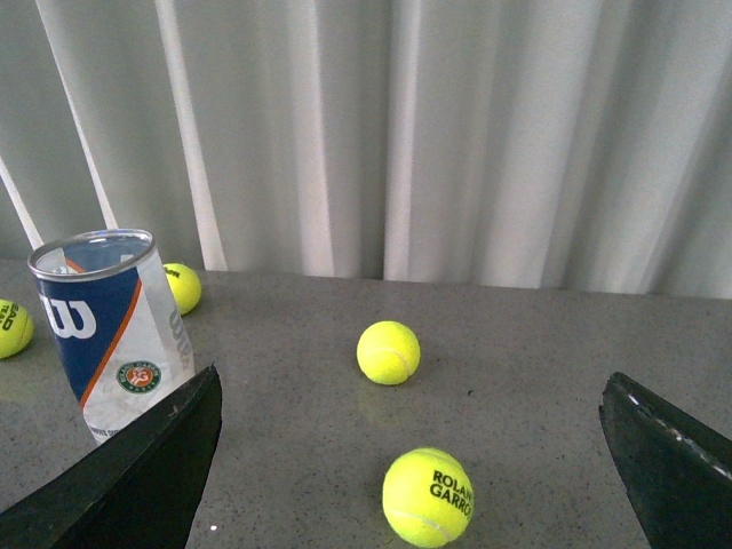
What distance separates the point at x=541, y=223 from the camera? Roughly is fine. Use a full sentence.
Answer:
The point at x=541, y=223 sits 25 inches from the camera.
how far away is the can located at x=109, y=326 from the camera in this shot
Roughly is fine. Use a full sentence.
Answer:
From the lens, the can located at x=109, y=326 is about 12 inches away.
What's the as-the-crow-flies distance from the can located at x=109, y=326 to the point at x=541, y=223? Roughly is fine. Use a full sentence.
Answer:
A straight line from the can located at x=109, y=326 to the point at x=541, y=223 would be 21 inches long.
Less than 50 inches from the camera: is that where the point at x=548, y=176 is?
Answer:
yep
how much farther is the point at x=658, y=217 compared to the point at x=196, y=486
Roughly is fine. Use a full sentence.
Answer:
The depth gap between the point at x=196, y=486 and the farther point at x=658, y=217 is 20 inches.
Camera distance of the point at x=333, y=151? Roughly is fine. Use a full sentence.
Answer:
The depth at the point at x=333, y=151 is 23 inches.
